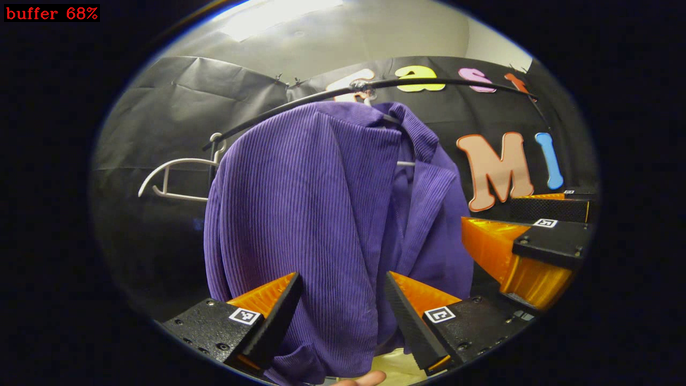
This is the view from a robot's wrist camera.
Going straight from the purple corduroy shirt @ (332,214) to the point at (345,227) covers 0.7 inches.
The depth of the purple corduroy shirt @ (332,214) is 6.0 inches.
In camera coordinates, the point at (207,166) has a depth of 15.9 inches.
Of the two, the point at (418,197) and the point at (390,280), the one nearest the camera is the point at (390,280).
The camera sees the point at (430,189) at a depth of 7.0 inches.
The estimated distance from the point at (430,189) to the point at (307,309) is 7.7 inches.
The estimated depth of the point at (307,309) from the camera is 5.0 inches.
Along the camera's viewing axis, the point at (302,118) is 6.5 inches out.
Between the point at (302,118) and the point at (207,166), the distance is 17.5 inches.
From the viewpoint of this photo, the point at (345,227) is 6.0 inches away.
